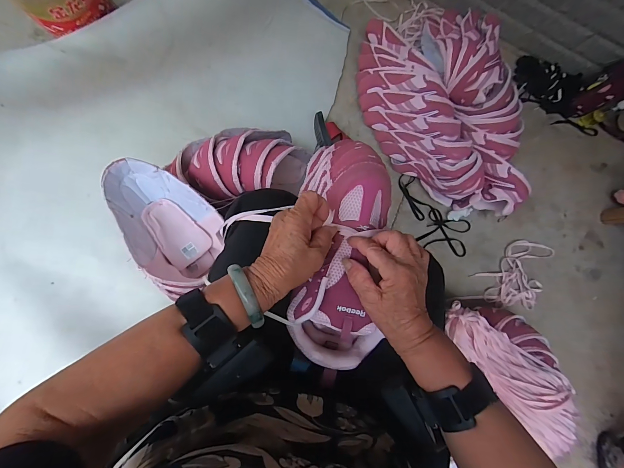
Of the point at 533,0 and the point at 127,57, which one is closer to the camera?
the point at 127,57

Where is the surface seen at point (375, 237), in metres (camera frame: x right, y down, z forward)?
(0.072, 0.005, 0.337)

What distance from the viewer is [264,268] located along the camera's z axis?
28.7 centimetres

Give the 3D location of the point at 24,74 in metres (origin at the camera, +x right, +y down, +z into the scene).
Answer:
(-0.615, -0.342, 0.629)

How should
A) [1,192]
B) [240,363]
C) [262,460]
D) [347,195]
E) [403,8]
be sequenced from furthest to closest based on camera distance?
[403,8], [1,192], [347,195], [240,363], [262,460]

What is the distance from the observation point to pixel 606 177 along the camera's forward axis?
0.89m

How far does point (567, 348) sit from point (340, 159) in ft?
3.26

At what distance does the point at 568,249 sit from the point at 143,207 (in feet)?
3.67

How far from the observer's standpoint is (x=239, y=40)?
29.31 inches

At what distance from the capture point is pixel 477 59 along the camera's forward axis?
658mm

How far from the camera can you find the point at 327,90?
32.14 inches

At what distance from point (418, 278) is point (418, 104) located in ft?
1.83

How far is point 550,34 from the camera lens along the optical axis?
790mm

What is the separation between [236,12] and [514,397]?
1.07 metres

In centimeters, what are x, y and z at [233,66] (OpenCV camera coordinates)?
(-20.6, -43.9, 77.1)

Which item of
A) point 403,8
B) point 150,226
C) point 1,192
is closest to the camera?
point 150,226

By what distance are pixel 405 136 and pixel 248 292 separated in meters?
0.65

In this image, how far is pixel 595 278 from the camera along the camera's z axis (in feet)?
2.92

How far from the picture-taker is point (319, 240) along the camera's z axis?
31.3cm

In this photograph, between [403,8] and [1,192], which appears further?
[403,8]

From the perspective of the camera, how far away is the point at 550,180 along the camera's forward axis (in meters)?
0.87

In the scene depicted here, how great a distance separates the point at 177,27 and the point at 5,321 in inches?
31.57

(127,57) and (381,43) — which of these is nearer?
(127,57)
